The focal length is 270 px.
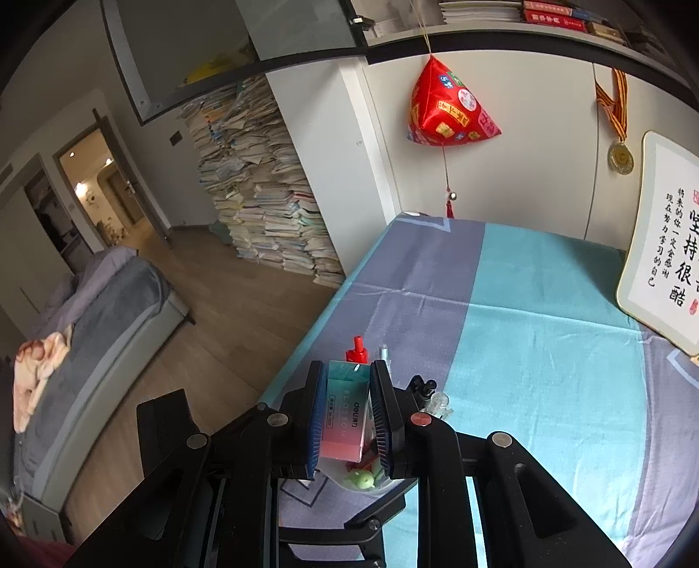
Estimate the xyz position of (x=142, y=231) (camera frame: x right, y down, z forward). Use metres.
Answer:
(-3.414, -1.116, 3.428)

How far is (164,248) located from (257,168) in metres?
2.359

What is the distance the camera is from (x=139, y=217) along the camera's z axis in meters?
3.493

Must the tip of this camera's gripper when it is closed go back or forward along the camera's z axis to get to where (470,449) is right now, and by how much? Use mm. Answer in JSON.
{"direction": "back", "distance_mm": 61}

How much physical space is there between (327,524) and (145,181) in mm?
3922

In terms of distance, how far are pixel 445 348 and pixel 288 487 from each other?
21.9cm

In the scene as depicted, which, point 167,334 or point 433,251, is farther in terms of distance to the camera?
point 167,334

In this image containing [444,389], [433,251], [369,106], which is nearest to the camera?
[444,389]

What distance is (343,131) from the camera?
56.5 cm

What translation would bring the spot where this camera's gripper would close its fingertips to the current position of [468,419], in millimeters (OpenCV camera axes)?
(112, 75, 85)

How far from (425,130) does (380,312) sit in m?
0.311

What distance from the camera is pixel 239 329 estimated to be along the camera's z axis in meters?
1.206

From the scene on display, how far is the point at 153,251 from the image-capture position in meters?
2.711

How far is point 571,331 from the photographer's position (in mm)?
228

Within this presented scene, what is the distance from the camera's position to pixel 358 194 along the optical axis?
695 millimetres

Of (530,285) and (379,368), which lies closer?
(379,368)

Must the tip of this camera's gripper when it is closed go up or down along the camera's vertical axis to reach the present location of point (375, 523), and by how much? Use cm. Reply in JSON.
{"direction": "down", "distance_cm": 9.2}

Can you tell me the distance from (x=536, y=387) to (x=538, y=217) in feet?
1.585

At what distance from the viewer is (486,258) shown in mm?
348

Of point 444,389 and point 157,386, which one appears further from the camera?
point 157,386

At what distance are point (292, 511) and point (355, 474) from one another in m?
0.123

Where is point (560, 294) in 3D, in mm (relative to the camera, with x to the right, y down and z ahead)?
(272, -6, 265)

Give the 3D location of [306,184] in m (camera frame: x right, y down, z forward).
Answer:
(-0.145, -0.402, 0.878)

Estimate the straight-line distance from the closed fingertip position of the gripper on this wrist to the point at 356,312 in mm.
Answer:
219

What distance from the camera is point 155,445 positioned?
78mm

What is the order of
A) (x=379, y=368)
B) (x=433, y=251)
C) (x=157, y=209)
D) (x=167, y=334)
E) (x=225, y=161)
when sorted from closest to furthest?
(x=379, y=368), (x=433, y=251), (x=225, y=161), (x=167, y=334), (x=157, y=209)

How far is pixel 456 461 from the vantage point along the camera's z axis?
0.059 m
